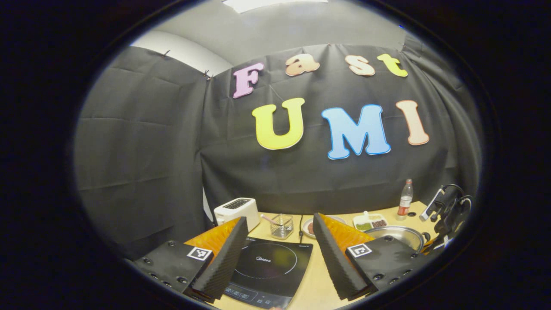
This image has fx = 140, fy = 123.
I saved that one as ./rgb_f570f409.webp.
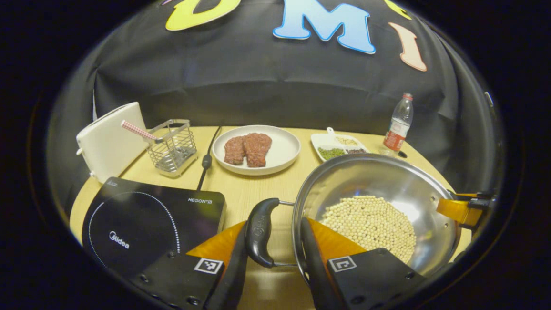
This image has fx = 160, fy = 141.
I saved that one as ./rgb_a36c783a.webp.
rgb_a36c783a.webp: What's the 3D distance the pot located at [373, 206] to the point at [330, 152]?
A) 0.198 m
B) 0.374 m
A) 0.198 m
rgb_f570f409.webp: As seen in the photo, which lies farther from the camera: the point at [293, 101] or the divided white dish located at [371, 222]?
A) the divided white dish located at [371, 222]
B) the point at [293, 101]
B) the point at [293, 101]
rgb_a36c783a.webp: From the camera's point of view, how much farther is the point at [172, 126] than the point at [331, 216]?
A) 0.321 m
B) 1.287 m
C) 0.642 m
A) 0.321 m
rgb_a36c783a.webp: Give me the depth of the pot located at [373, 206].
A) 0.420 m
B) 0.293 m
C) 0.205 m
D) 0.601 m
C) 0.205 m
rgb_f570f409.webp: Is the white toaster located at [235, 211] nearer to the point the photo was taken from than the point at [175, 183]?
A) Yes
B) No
A) Yes
